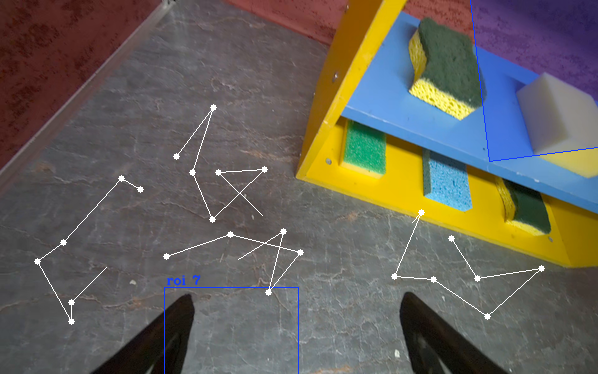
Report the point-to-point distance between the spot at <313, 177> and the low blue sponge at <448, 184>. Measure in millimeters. Approximately 226 mm
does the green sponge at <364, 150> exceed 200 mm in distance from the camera Yes
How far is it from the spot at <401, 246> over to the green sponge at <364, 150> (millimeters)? Approximately 144 mm
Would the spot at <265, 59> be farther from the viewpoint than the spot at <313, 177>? Yes
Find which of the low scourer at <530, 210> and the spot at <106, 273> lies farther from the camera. The low scourer at <530, 210>
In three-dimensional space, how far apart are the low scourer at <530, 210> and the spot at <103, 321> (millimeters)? Approximately 604 mm
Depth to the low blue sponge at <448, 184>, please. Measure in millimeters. Approximately 344 mm
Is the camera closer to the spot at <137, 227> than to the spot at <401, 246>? Yes
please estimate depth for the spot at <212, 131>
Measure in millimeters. Approximately 310 mm
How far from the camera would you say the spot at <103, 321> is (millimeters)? Approximately 202 mm
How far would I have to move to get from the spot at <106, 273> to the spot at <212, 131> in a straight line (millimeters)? Approximately 197 mm
